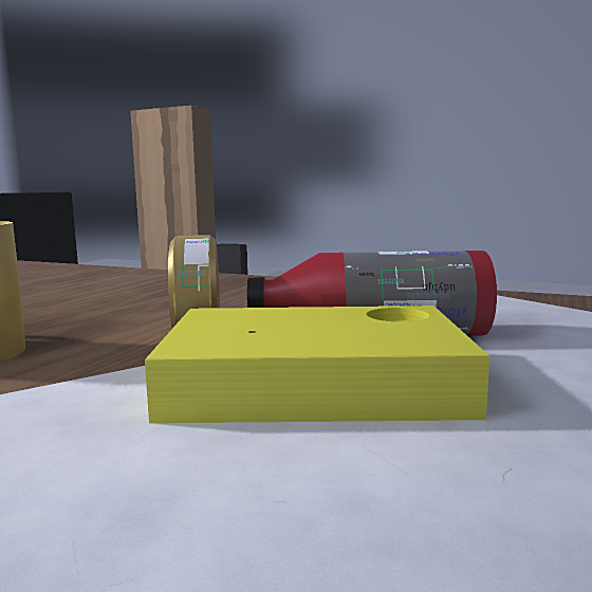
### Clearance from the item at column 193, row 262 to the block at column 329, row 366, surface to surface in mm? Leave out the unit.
6

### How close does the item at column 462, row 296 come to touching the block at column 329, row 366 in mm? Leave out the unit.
15

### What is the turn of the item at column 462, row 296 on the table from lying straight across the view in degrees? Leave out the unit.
0

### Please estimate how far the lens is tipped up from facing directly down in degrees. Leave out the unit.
79

